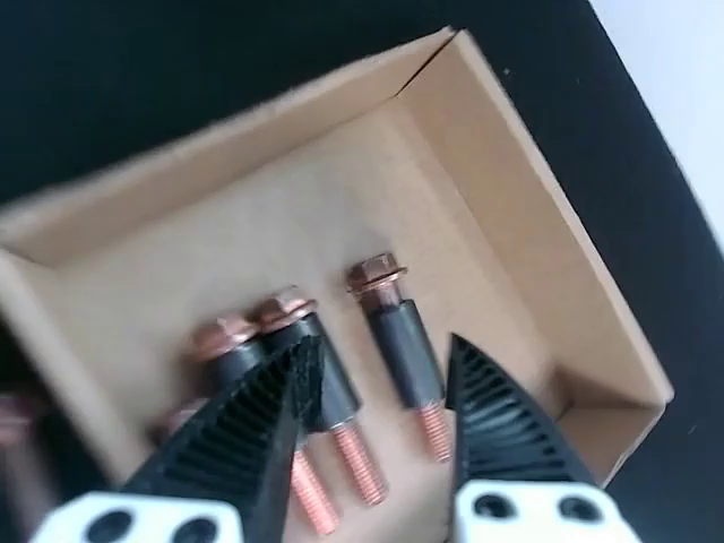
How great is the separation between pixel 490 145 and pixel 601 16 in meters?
0.144

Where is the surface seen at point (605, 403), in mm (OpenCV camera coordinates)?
(94, 53, 207)

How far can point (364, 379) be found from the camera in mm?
184

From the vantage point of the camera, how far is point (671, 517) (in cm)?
23.7

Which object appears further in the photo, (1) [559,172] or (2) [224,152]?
(1) [559,172]

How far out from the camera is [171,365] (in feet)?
0.517

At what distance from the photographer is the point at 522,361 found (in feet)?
0.699

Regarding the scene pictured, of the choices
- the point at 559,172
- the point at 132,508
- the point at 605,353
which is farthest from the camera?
the point at 559,172

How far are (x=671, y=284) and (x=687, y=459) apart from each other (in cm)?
8.5

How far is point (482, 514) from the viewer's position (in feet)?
0.256

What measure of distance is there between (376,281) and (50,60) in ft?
0.401

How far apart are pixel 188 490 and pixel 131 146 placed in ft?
0.394

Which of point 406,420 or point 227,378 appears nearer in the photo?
point 227,378

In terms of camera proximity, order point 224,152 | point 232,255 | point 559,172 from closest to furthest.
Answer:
point 224,152 < point 232,255 < point 559,172

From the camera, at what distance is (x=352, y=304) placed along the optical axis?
7.29 inches

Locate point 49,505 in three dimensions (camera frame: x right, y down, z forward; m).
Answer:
(-0.089, 0.064, 0.140)

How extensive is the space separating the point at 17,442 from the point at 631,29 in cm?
31.2

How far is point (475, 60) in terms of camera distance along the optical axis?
0.177m

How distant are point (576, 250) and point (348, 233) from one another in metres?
0.083

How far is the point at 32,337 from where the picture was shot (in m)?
0.108

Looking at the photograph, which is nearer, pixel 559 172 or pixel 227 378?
pixel 227 378

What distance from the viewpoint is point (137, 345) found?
155 millimetres

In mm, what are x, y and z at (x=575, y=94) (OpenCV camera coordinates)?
(98, -86, 248)
